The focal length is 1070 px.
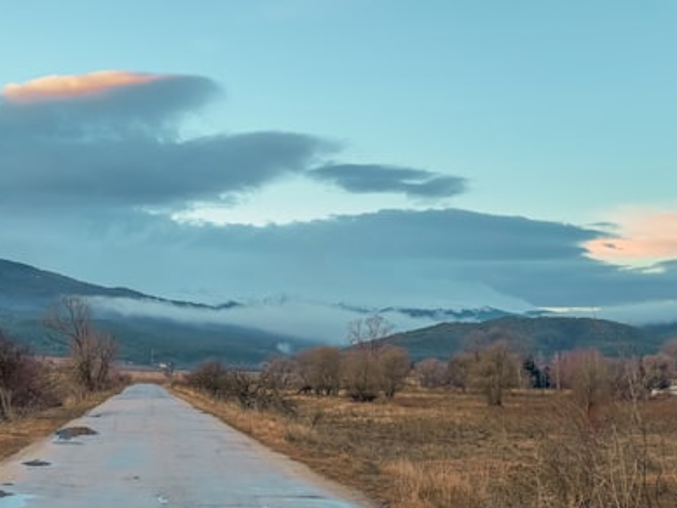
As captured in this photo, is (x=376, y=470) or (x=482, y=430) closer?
(x=376, y=470)

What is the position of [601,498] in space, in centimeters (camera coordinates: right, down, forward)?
(262, 251, 1166)

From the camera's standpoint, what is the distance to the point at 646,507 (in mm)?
11888

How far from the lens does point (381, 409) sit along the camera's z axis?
76755mm

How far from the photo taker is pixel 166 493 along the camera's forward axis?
52.5ft

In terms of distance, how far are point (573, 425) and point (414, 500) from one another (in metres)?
2.99

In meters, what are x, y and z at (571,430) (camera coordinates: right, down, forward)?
(2.61, 2.04, 13.09)

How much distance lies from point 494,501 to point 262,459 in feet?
32.9

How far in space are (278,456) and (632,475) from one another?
45.0 feet

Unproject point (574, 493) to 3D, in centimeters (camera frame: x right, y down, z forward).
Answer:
(249, 259, 1229)

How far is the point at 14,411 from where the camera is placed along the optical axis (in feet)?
130

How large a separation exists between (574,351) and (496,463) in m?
3.79

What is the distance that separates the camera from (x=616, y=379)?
15605mm

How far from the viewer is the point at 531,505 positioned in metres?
13.2

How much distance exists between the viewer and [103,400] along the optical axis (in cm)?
6351

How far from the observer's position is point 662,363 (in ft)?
52.4

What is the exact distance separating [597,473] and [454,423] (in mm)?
43443

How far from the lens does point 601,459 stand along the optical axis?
43.5ft

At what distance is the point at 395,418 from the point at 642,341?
4915 centimetres
